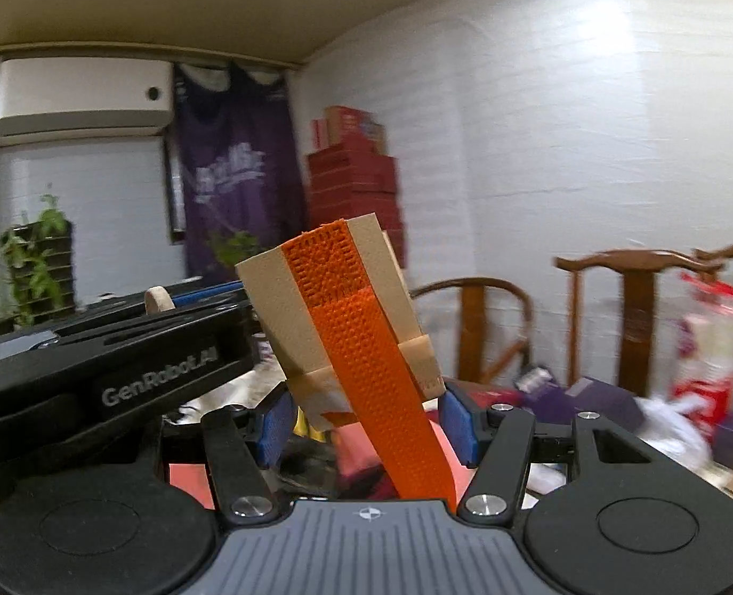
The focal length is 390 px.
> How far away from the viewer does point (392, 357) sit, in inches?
around 4.6 inches
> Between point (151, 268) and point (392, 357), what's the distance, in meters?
around 1.816 meters
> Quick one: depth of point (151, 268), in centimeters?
around 163.3 centimeters
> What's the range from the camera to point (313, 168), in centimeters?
around 164.0 centimeters
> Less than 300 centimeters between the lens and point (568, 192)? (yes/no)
yes
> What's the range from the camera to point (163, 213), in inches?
around 65.8 inches
